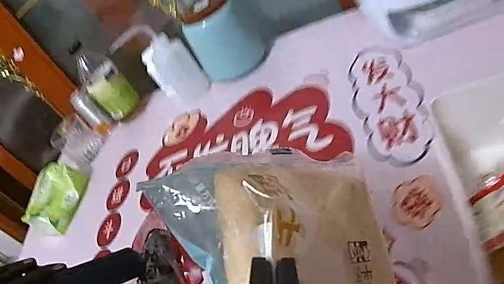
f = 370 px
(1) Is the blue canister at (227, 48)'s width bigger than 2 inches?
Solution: yep
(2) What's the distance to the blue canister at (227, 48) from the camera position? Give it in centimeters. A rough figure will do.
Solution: 57
